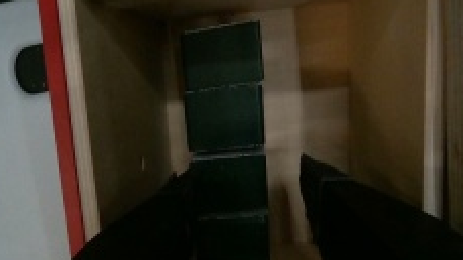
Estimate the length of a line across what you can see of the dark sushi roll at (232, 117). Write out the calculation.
Physical span ≈ 3.1 cm
Opposite edges: (187, 122), (262, 115)
Span in the image = sqrt((262 - 187)^2 + (122 - 115)^2) = 75 px
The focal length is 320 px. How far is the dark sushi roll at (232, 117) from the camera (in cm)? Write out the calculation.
Depth = focal length * physical span / span in the image = 320 * 3.1 / 75 = 13.2 cm
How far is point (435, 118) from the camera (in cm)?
9.5
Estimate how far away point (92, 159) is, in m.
0.11
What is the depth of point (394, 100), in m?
0.12
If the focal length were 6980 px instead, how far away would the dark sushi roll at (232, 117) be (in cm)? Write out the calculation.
Depth = focal length * physical span / span in the image = 6980 * 3.1 / 75 = 288.5 cm
